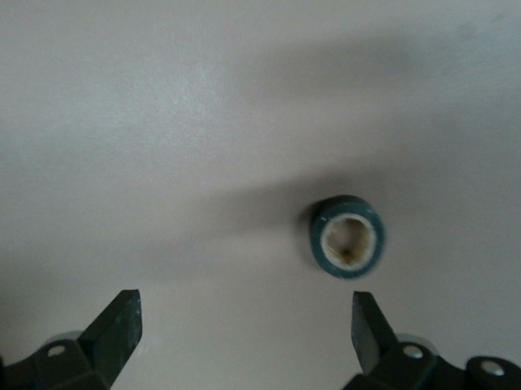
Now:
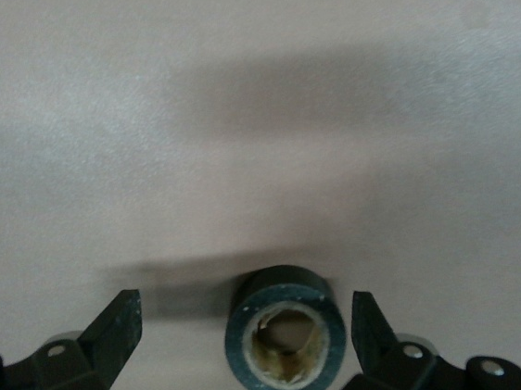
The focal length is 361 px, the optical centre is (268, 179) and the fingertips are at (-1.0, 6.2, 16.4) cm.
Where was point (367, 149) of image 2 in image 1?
[394, 106]
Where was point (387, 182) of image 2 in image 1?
[411, 129]
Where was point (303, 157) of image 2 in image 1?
[343, 114]
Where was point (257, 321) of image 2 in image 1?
[329, 226]
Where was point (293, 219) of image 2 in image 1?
[343, 156]
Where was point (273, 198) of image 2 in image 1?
[323, 142]
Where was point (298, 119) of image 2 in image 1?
[338, 85]
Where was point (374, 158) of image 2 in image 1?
[399, 112]
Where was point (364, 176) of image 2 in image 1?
[393, 125]
